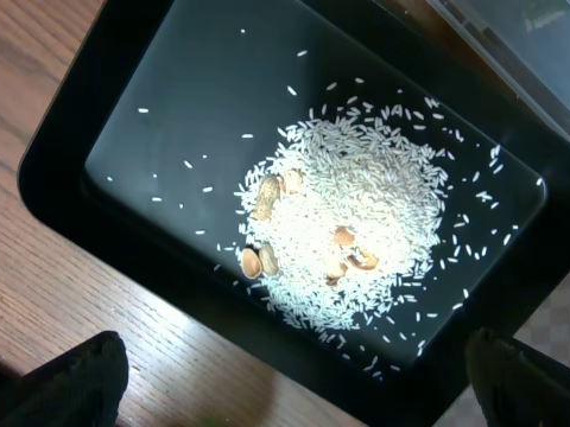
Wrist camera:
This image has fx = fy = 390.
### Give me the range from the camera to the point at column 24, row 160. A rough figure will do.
20 cm

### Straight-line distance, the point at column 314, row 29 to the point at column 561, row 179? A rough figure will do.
17 cm

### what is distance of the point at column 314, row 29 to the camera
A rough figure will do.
22 cm

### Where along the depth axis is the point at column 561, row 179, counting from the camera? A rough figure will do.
22 cm

